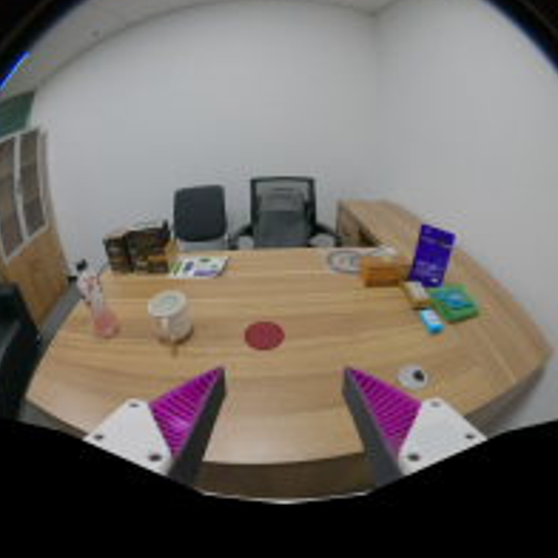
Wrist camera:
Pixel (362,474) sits 502 mm from the camera.
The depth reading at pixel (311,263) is 848 mm.
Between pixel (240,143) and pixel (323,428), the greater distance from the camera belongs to pixel (240,143).
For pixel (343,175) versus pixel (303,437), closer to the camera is pixel (303,437).
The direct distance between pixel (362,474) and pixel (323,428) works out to 368 mm.
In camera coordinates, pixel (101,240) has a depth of 1913 mm.
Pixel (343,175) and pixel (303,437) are 1921 mm apart.
